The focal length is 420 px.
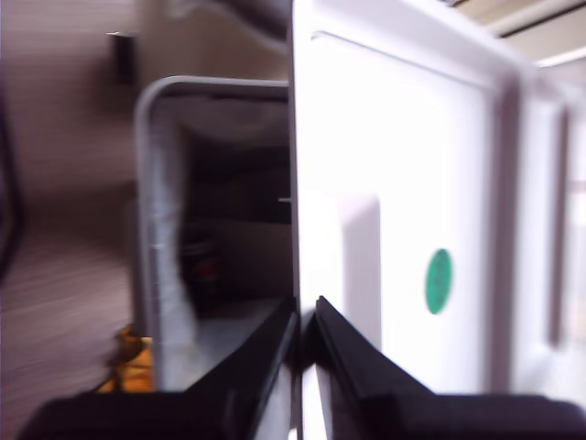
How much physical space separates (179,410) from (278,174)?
267mm

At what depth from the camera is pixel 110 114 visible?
0.849 m

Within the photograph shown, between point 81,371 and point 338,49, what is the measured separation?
3.072 ft

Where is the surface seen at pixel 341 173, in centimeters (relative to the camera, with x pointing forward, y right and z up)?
(17.9, 1.8, 2.0)

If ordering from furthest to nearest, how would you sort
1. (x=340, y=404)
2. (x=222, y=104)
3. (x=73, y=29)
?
(x=73, y=29)
(x=222, y=104)
(x=340, y=404)

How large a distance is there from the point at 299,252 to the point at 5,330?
926mm

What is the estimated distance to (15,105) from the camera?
781 millimetres

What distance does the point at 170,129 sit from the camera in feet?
0.904

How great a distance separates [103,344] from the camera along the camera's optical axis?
895 millimetres

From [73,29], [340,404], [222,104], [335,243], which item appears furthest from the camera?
[73,29]

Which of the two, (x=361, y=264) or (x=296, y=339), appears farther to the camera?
(x=361, y=264)

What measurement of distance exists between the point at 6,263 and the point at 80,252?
12.5 centimetres

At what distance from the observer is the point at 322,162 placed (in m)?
0.170

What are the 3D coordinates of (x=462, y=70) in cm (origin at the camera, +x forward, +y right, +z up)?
(24.2, 9.5, 8.7)

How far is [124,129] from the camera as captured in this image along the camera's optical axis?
86.5cm

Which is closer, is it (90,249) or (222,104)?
(222,104)

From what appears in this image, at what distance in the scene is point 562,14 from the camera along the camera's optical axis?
473 millimetres

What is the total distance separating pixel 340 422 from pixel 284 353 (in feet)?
0.062

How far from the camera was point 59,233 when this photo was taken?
0.837 m

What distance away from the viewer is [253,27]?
32.2cm

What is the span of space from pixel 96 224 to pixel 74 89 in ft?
0.881

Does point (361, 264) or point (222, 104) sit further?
point (222, 104)

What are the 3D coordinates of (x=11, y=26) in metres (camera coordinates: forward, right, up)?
(0.764, -0.528, 0.357)
